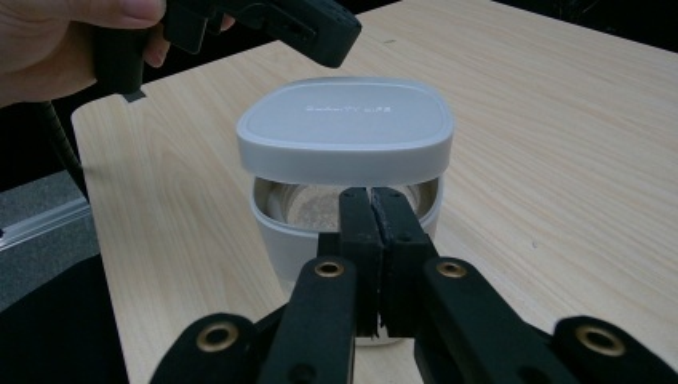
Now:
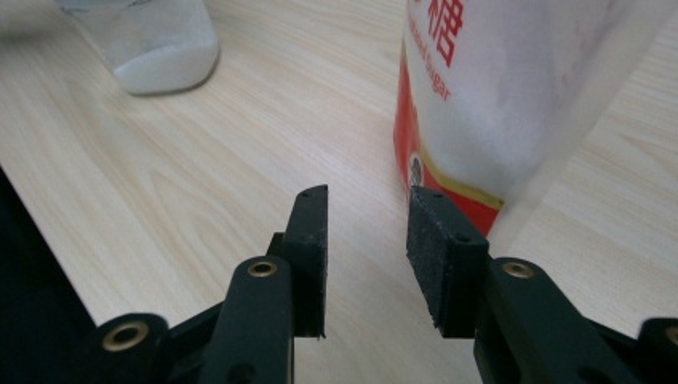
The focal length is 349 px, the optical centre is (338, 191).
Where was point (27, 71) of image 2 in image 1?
[178, 239]
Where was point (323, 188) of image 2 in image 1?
on the gripper
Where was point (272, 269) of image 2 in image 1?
on the gripper
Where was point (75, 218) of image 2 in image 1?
out of view
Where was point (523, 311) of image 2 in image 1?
on the gripper
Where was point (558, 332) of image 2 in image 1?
on the gripper
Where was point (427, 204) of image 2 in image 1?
on the gripper
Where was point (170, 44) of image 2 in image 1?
hidden
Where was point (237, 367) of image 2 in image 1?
on the gripper
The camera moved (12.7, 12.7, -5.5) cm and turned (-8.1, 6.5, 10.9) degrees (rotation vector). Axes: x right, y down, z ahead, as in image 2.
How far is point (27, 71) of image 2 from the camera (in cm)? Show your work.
Same point in image 1: (178, 239)
Lens distortion: small
Corrected for the turn = (178, 239) rotated by (8.1, -6.5, -10.9) degrees = (139, 225)
Shift in y = 225 - 71 = 154 px
Pixels from centre = 225 - 191 = 34 px
Depth = (focal length × move down - pixels from centre × move ahead) / shift = (349 × 12.7 - 34 × (-5.5)) / 154 = (4432.3 - (-187)) / 154 = 4619.3 / 154 = 30.0 cm
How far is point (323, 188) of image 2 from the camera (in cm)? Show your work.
Same point in image 1: it moves with the camera, so can't triangulate
Depth by eye ≈ 10.8 cm
